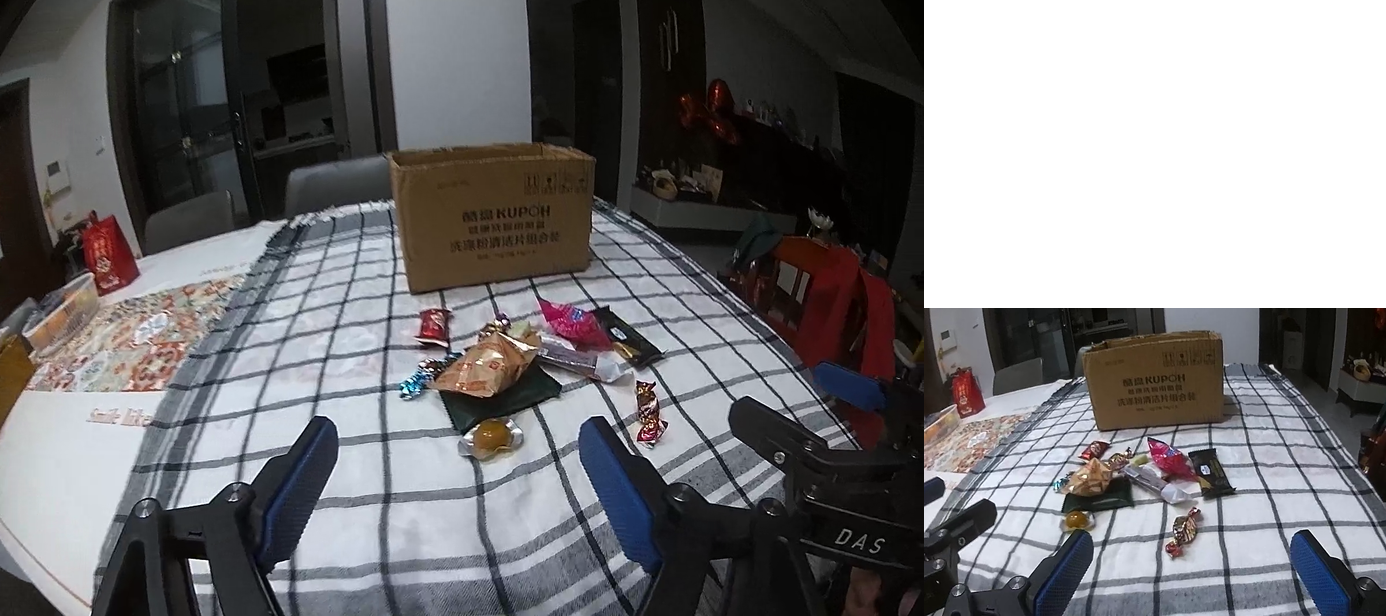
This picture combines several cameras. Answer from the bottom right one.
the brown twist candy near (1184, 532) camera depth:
233 millimeters
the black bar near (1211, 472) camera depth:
314 millimeters
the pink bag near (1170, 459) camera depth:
308 millimeters
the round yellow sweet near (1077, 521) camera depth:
251 millimeters
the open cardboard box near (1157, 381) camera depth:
387 millimeters
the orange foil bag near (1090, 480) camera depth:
263 millimeters
